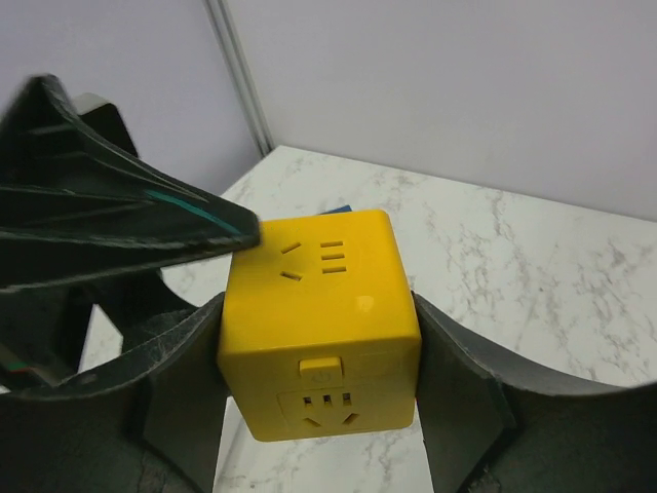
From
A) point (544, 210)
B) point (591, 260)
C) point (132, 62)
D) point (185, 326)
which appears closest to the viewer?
point (185, 326)

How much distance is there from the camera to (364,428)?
0.139 meters

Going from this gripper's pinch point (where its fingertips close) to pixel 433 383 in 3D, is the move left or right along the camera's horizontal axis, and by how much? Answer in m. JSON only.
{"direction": "right", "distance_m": 0.031}

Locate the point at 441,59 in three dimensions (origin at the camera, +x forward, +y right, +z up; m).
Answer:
(0.554, 0.160, 0.261)

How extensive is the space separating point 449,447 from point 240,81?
0.820m

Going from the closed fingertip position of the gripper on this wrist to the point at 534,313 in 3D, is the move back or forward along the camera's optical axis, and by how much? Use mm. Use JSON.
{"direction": "forward", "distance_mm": 327}

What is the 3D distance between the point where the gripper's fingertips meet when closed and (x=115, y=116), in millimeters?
170

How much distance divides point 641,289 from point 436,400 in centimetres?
49.9

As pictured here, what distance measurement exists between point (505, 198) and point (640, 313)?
24.3 cm

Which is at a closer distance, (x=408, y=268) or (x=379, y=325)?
(x=379, y=325)

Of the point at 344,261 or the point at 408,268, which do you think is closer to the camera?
the point at 344,261

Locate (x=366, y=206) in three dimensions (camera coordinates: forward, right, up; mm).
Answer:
(679, 68, 68)

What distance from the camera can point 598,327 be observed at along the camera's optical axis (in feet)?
1.471

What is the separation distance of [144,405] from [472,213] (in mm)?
608

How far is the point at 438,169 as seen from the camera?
0.690 meters

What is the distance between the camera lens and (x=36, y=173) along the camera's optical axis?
0.445 feet

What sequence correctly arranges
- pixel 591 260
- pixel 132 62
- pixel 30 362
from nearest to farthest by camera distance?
pixel 30 362, pixel 591 260, pixel 132 62

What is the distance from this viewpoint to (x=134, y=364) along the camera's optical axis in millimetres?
85

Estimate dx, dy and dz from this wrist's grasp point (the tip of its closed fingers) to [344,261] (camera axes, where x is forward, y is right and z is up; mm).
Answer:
(-19, 8, 16)

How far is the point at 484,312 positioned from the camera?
0.492 m

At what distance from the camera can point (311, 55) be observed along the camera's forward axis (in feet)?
2.218

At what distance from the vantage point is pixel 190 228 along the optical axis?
0.118 meters

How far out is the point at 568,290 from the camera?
19.24 inches

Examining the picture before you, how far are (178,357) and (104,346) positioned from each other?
58.1 centimetres

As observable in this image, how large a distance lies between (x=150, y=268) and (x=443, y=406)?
0.089m

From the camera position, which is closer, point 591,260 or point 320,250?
point 320,250

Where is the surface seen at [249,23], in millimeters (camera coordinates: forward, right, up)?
(702, -135, 395)
